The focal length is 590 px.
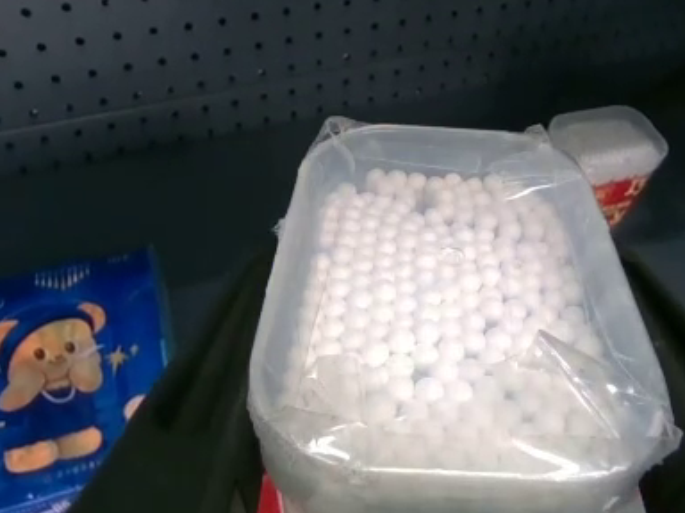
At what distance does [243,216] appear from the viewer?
47.6 centimetres

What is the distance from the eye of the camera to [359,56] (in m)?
0.519

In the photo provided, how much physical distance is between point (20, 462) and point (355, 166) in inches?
10.41

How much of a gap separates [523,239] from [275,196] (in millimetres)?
388

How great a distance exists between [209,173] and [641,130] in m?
0.347

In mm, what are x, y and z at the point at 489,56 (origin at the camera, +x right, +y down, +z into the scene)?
(143, -194, 565)

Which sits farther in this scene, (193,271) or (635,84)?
(635,84)

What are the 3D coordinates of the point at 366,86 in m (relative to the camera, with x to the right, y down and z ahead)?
(0.024, -0.155, 0.543)

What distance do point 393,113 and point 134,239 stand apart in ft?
0.853

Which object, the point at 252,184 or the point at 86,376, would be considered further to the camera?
the point at 252,184

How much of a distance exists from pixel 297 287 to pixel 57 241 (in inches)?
16.07

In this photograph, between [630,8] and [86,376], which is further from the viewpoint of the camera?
[630,8]

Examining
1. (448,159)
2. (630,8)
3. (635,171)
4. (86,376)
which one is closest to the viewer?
(448,159)

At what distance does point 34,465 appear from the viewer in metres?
0.301

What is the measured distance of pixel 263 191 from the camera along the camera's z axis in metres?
0.494

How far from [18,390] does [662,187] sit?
51.9 centimetres

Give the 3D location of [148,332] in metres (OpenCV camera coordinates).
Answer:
(-0.109, 0.044, 0.346)

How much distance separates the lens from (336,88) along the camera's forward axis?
53.4cm

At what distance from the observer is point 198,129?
521mm

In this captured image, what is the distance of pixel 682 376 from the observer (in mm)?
93

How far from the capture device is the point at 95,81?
463mm

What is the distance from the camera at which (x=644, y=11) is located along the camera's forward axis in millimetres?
583

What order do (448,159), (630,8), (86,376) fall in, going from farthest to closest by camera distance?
(630,8) → (86,376) → (448,159)
